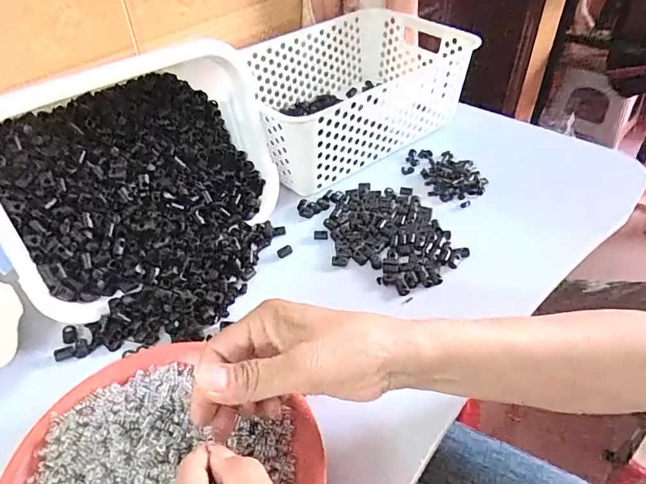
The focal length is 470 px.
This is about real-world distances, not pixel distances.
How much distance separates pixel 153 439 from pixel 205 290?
0.146 m

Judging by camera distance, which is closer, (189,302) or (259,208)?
(189,302)

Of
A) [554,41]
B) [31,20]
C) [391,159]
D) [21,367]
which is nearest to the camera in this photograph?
[21,367]

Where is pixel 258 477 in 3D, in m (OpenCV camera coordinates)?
(-0.032, 0.115, 0.234)

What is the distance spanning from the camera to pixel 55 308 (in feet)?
1.254

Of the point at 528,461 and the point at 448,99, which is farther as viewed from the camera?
the point at 448,99

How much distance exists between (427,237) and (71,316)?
33.7 cm

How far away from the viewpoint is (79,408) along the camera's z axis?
32.4 cm

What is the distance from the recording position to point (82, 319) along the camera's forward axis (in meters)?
0.397

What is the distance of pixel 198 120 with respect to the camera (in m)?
0.477

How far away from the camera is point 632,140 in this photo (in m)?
1.641

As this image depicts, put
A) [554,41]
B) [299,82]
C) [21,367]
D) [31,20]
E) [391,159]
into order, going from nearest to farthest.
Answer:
[21,367] → [31,20] → [391,159] → [299,82] → [554,41]

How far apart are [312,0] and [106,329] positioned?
1.745ft

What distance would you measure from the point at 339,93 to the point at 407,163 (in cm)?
19.5

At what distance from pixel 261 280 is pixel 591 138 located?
1.714m

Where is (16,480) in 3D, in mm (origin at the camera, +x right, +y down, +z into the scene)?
(-189, 147, 292)

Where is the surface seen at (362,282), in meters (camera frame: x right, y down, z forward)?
(0.038, 0.038, 0.456)

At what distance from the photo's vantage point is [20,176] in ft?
1.300

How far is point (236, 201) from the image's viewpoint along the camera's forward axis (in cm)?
48.3

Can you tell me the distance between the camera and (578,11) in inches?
54.69

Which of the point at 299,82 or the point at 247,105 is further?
the point at 299,82

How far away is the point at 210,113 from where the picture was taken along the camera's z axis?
48.4cm

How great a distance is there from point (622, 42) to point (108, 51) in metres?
1.573
